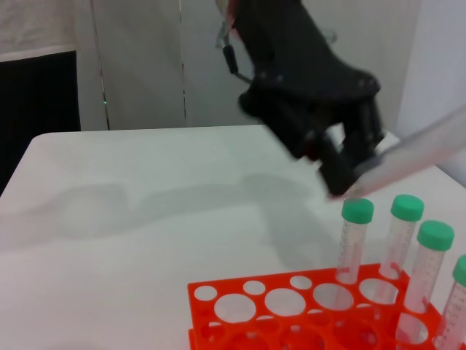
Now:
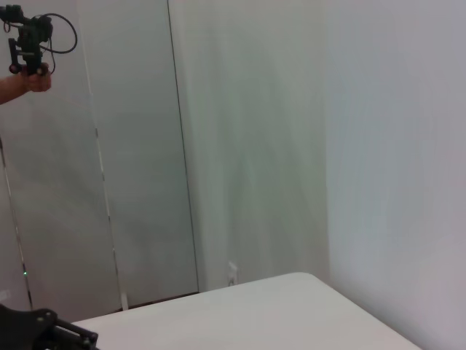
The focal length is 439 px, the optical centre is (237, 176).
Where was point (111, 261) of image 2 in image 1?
[181, 104]
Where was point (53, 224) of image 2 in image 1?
[132, 60]
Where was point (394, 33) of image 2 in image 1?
out of view
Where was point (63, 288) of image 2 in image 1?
[137, 121]
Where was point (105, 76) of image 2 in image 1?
out of view
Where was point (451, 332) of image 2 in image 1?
out of view
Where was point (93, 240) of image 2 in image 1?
[166, 81]
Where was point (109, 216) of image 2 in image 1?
[183, 61]
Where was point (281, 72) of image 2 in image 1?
out of view
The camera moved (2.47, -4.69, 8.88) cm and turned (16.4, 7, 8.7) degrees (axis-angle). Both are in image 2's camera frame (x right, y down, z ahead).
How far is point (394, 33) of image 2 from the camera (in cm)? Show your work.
Same point in image 1: out of view, so can't triangulate
Estimated depth ~ 62.6 cm
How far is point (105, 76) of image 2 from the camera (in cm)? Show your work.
Same point in image 1: out of view, so can't triangulate
Estimated depth ~ 163.1 cm
